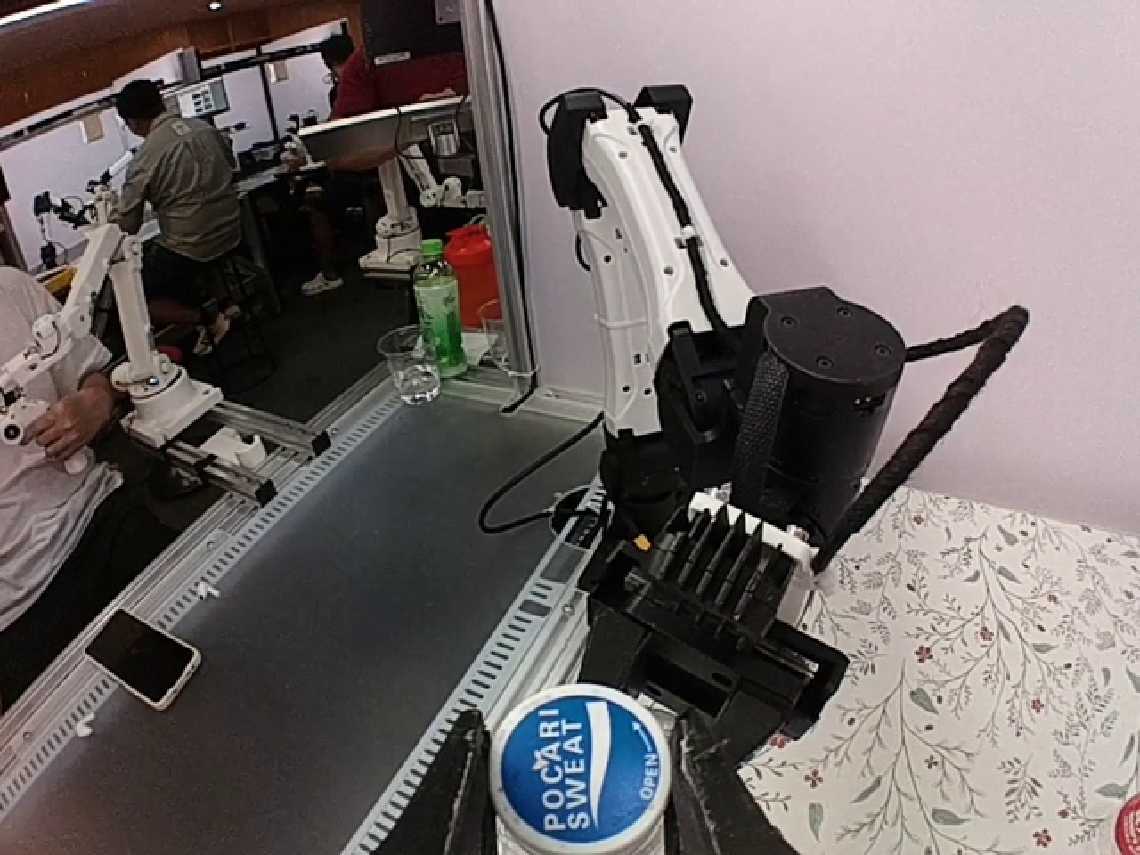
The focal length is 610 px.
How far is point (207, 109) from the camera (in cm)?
249.2
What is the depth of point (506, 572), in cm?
60.0
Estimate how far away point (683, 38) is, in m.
0.529
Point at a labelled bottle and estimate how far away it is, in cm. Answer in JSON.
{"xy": [437, 284], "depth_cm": 85.0}
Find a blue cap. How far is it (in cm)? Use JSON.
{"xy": [579, 757], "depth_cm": 7.6}
